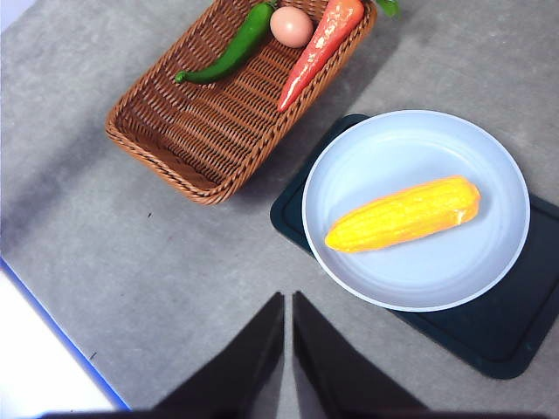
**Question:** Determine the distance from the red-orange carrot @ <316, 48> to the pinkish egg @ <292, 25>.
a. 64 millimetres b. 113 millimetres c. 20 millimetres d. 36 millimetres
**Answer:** a. 64 millimetres

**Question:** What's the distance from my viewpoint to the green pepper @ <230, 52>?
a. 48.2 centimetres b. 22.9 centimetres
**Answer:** a. 48.2 centimetres

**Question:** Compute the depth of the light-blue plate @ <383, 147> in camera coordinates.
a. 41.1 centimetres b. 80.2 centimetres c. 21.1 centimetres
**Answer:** a. 41.1 centimetres

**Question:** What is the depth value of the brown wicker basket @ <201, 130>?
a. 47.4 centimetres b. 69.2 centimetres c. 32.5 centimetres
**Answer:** a. 47.4 centimetres

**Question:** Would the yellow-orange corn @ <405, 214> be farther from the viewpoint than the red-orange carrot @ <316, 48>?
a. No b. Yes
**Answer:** a. No

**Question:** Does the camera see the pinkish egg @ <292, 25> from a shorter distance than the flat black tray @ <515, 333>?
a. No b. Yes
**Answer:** a. No

